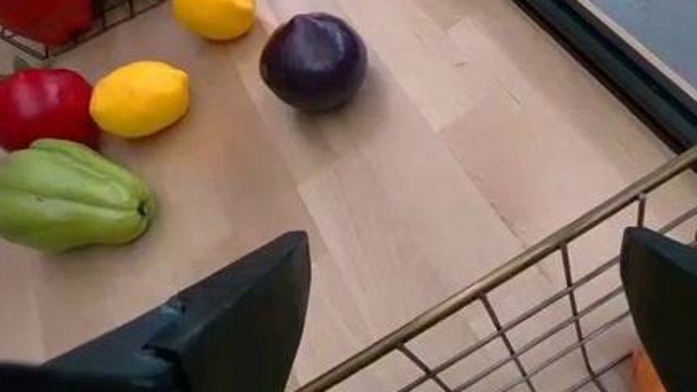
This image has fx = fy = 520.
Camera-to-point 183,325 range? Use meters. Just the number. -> 0.071
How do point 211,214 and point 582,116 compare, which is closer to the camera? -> point 582,116
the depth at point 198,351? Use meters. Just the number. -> 0.068
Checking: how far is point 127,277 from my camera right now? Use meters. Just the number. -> 0.363
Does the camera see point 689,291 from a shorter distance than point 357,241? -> Yes.
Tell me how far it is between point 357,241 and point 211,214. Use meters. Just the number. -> 0.107
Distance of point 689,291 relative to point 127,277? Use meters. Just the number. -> 0.348
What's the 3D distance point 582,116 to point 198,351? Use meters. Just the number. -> 0.290
